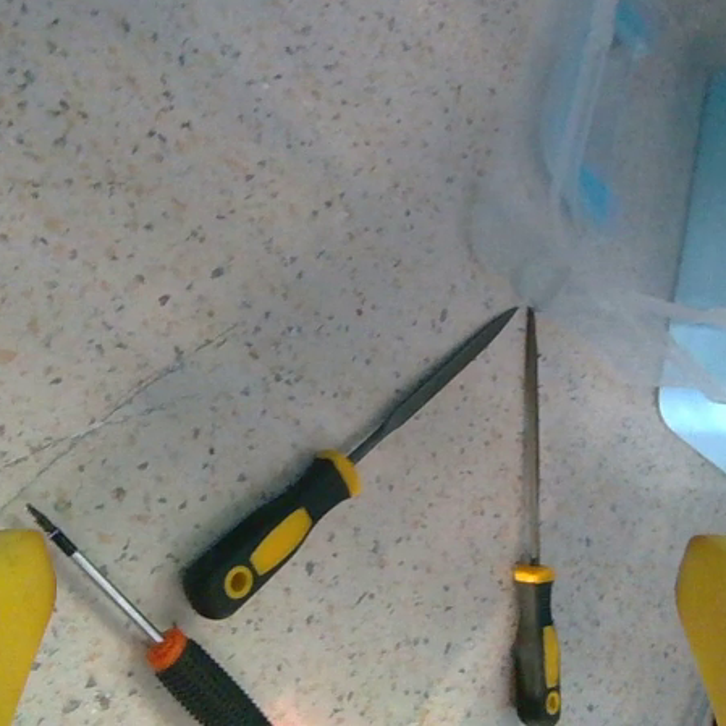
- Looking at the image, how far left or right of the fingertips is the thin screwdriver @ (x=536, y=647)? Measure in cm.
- right 6.8 cm
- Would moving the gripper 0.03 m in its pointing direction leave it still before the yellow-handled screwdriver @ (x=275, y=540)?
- yes
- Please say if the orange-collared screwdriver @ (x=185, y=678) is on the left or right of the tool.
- left
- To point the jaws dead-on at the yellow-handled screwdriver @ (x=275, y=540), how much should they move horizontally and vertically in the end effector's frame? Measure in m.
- left 0.024 m, then down 0.058 m
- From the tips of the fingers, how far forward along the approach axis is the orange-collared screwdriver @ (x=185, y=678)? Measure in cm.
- approx. 3.5 cm
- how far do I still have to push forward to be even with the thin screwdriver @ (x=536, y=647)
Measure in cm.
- approx. 9.7 cm
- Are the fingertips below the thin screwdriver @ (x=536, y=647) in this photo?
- no
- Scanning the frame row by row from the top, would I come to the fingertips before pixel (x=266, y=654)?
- yes
